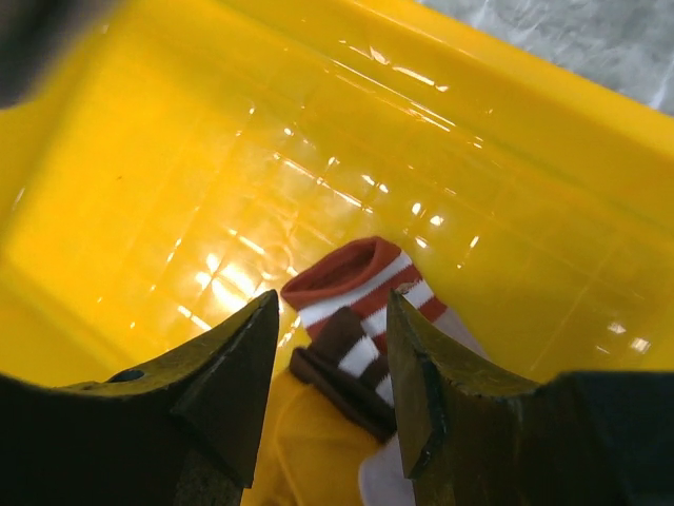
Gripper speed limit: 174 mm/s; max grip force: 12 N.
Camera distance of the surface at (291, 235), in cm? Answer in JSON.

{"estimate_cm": 22.2}

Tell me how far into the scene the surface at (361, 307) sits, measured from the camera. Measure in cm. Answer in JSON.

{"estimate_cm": 19.8}

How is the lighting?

Bright light reflects off the shiny surface, leaving small glaring highlights.

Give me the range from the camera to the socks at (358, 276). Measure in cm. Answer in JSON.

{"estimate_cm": 19.8}

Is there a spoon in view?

No, there isn't.

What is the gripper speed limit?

174 mm/s

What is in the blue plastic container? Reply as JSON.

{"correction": "the container is yellow, not blue", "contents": "striped fabric items that look like socks"}

